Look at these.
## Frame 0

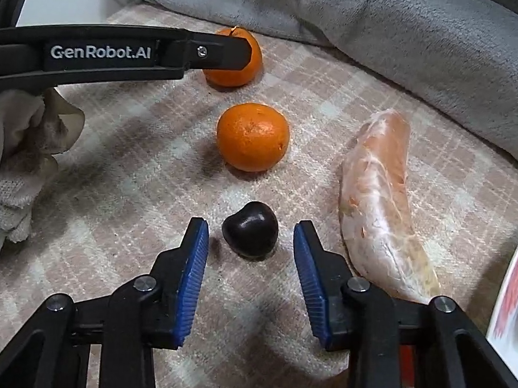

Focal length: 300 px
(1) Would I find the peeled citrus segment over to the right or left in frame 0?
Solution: right
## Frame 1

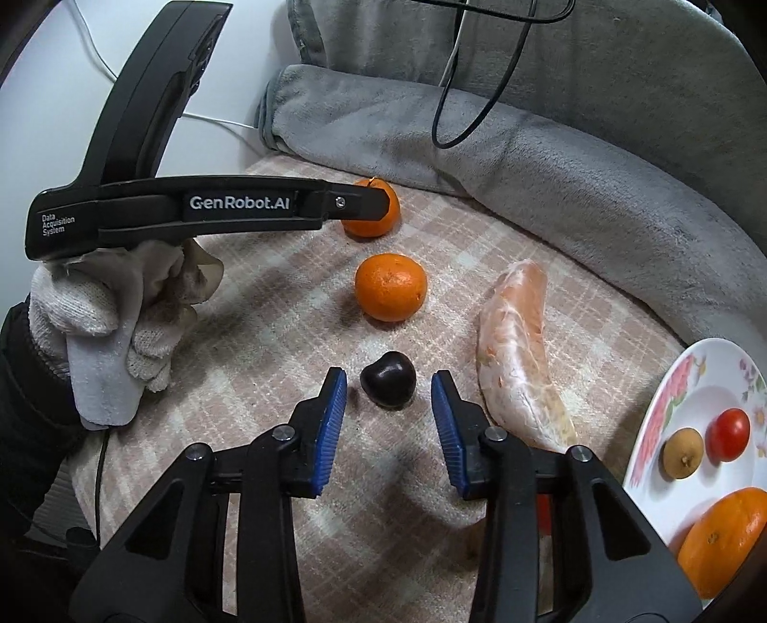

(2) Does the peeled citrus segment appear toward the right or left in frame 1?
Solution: right
